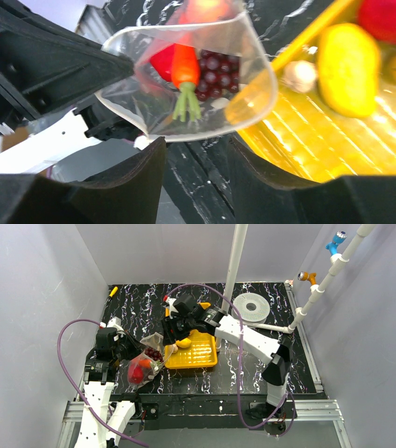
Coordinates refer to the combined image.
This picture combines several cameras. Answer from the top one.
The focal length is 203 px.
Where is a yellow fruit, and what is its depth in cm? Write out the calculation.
Location: (348, 70)
Endpoints: (342, 114), (352, 24)
Span in the image = √((352 − 342)² + (114 − 24)²) = 91 px
Real span ≈ 11.1 cm
Depth = focal length × real span / span in the image = 203 × 11.1 / 91 = 24.8 cm
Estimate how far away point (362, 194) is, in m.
0.032
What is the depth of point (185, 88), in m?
0.288
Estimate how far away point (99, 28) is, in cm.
52.6
